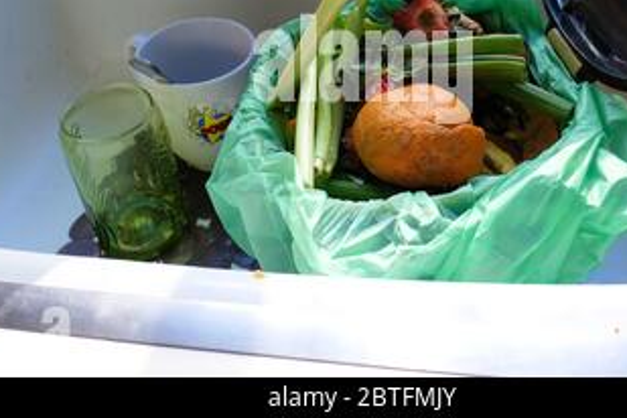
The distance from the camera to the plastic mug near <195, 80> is 0.820 meters.
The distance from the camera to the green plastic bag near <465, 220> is 0.588 meters.
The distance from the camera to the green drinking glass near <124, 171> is 0.738 meters.
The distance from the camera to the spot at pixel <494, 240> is 0.585 meters.
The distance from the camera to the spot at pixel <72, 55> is 0.903 meters.
